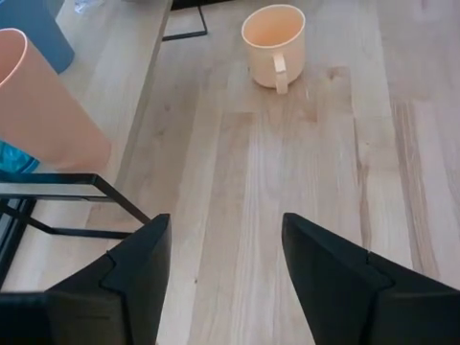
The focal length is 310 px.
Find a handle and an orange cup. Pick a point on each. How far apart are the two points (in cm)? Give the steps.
Handle: at (279, 58), depth ≈ 41.0 cm
Orange cup: at (2, 89), depth ≈ 20.3 cm
Gap across the image ≈ 25.5 cm
Depth gap = 41.0 − 20.3 = 20.7 cm
Distance = √(gap across the image² + depth gap²) = √(25.5² + 20.7²) = 32.8 cm
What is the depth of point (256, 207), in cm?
40.6
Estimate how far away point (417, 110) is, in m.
0.404
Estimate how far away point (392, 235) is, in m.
0.344
